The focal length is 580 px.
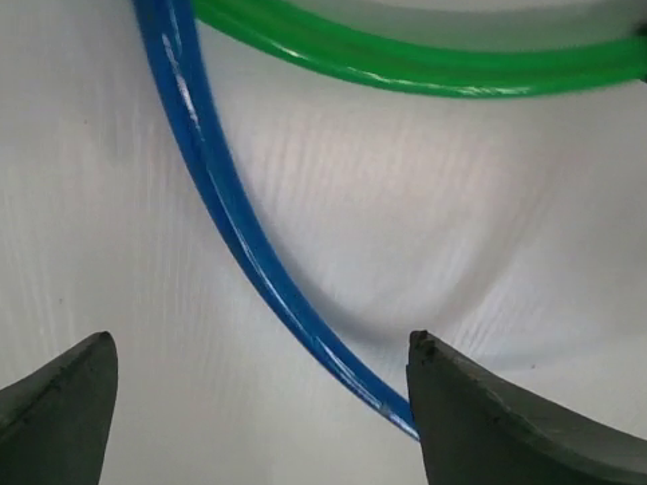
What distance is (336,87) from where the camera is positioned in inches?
6.62

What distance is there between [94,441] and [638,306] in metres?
0.258

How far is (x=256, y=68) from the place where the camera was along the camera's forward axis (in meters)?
0.158

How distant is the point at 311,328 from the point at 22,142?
115 millimetres

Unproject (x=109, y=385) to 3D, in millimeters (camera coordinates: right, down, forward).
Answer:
(-53, 35, 135)

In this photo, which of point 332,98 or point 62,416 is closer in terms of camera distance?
point 62,416

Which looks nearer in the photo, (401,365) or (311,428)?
(401,365)

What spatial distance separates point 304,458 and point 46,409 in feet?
0.790

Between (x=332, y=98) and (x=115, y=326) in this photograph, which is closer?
(x=332, y=98)

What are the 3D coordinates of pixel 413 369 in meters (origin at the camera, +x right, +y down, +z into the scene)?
(0.022, 0.032, 0.145)

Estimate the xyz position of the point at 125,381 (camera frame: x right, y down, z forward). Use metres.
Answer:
(-0.084, 0.059, 0.233)

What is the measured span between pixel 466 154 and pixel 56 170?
12.9 centimetres

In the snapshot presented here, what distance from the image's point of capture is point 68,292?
0.194 m

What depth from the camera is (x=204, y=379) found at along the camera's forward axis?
24.5cm

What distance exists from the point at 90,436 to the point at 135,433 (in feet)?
0.504

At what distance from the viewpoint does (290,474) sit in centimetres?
32.4

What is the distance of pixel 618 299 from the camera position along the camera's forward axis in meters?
0.277

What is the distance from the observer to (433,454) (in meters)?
0.126

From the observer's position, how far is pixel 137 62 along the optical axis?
0.148m

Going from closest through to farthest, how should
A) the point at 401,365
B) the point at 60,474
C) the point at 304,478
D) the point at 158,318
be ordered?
the point at 60,474 < the point at 158,318 < the point at 401,365 < the point at 304,478

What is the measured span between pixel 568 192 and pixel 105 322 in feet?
0.583

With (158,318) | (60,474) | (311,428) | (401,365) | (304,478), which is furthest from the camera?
(304,478)

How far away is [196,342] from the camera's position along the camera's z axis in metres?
0.227
